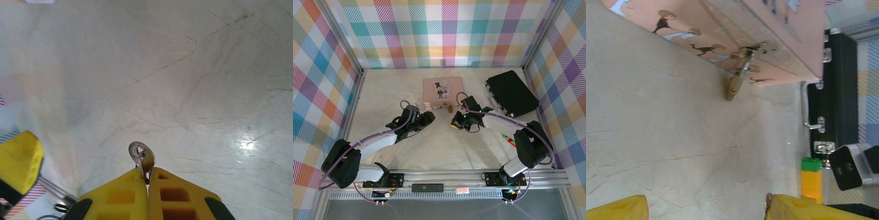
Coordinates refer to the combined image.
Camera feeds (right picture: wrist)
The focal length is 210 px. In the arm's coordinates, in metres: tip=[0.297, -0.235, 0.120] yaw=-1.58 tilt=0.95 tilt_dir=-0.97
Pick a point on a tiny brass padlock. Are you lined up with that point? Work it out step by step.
Tiny brass padlock: pixel (732, 88)
Spot straight below the gripper: (610, 176)
Offset right in the image ≈ 0.118 m
Offset up in the image ≈ 0.083 m
Image right, in the arm's axes = (cos(yaw), sin(yaw)) = (cos(-1.58), sin(-1.58)) = (-0.009, -1.000)
Image up, in the arm's axes = (-sin(yaw), cos(yaw)) = (1.000, -0.009)
Move = offset right · image right + offset up · image up = 0.118 · (-0.009, -1.000) + 0.083 · (1.000, -0.009) = (0.082, -0.119) m
Target = tip + move = (0.297, -0.235) + (0.082, -0.119) = (0.379, -0.354) m
Distance to move = √(0.082² + (-0.119)²) = 0.145 m
Lined up (within 0.02 m)? 0.145 ≥ 0.02, so no
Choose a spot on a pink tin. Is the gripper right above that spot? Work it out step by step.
Pink tin: pixel (789, 32)
Spot straight below the gripper: (610, 176)
Offset right in the image ≈ 0.119 m
Offset up in the image ≈ 0.125 m
Image right, in the arm's axes = (cos(yaw), sin(yaw)) = (cos(-1.58), sin(-1.58)) = (-0.009, -1.000)
Image up, in the arm's axes = (-sin(yaw), cos(yaw)) = (1.000, -0.009)
Move = offset right · image right + offset up · image up = 0.119 · (-0.009, -1.000) + 0.125 · (1.000, -0.009) = (0.124, -0.120) m
Target = tip + move = (0.297, -0.235) + (0.124, -0.120) = (0.421, -0.355) m
Distance to move = √(0.124² + (-0.120)²) = 0.173 m
Lined up (within 0.02 m)? 0.173 ≥ 0.02, so no
